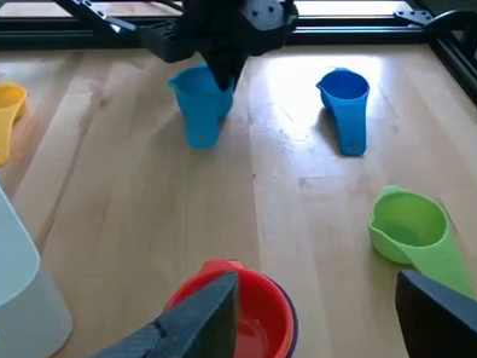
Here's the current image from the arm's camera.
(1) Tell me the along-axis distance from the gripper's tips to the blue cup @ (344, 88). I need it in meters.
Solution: Roughly 0.43 m
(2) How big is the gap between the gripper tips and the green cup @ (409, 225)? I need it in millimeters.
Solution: Roughly 269 mm
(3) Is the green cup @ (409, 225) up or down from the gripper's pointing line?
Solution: Down
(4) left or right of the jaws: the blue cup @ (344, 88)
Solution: Right
